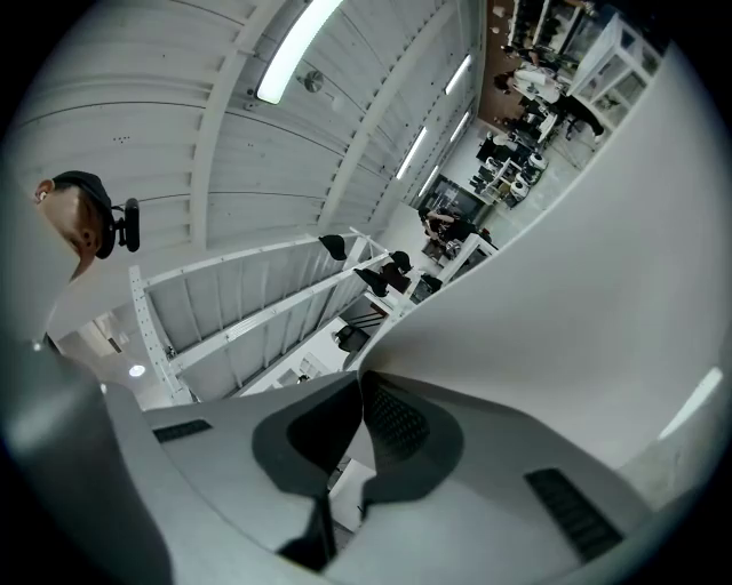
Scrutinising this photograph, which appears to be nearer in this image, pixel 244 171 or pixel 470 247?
pixel 244 171

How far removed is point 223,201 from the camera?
123.5 centimetres

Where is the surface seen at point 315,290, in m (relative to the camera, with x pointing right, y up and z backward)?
(-0.279, -0.007, -0.885)

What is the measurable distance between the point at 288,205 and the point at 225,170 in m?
0.866

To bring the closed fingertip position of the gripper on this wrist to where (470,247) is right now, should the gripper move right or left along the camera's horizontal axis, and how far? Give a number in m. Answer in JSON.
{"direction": "right", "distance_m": 1.117}

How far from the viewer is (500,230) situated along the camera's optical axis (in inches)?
116.37

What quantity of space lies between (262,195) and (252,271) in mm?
1159

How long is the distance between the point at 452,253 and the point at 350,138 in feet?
6.608

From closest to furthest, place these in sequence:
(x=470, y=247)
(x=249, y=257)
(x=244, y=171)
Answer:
(x=249, y=257) → (x=244, y=171) → (x=470, y=247)

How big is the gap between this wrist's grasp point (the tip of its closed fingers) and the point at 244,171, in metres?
1.974

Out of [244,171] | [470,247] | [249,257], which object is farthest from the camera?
[470,247]

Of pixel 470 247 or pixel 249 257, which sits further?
pixel 470 247

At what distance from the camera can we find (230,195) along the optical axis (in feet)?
4.127

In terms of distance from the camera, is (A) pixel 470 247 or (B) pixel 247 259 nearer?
(B) pixel 247 259

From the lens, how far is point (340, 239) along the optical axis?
50.33 inches

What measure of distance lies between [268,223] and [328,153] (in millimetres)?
1149

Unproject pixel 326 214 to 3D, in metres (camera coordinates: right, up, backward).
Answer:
(-0.625, 1.132, -2.432)

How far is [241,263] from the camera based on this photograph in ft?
2.754

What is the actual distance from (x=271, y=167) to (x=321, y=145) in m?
0.675

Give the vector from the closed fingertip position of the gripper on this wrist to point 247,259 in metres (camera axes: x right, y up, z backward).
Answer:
(-0.670, 0.220, -0.743)

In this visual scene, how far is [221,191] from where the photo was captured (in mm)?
1155

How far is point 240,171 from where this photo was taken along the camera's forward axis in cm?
119.1

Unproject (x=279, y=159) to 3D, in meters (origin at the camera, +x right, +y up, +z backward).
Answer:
(-0.910, 1.341, -1.412)

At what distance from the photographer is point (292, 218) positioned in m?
2.084

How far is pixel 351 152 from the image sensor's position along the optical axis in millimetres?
1971

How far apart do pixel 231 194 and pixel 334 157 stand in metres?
1.350
